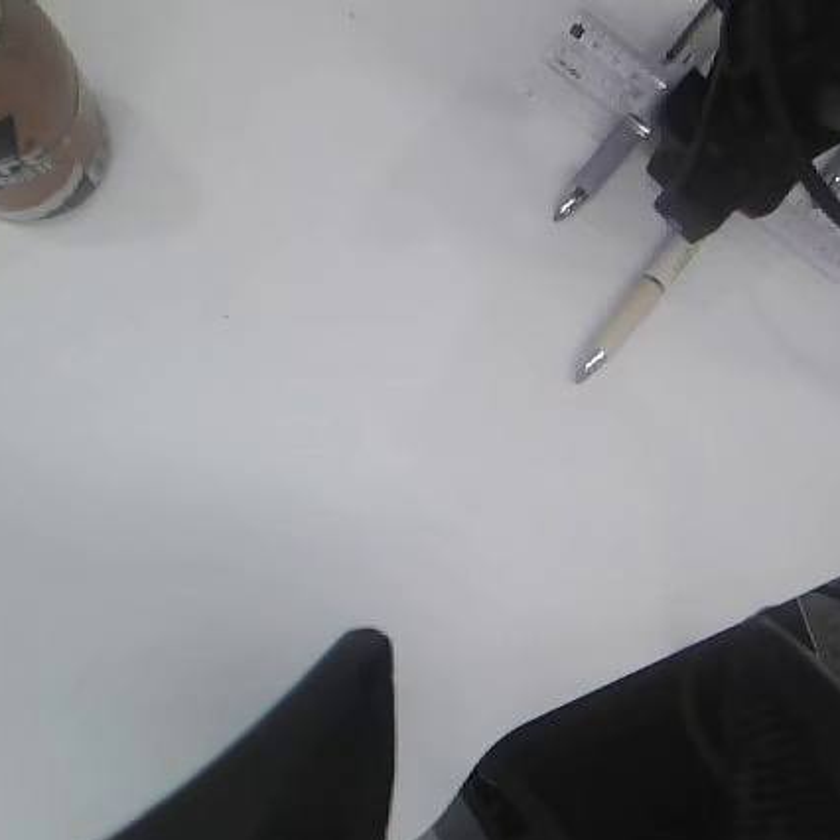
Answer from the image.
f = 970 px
1. By how much should the gripper move forward to bring its tips level with the coffee? Tell me briefly.
About 0.20m.
2. lateral delta fingertips to the coffee
Answer in a sentence.
I'd say 0.16m left.
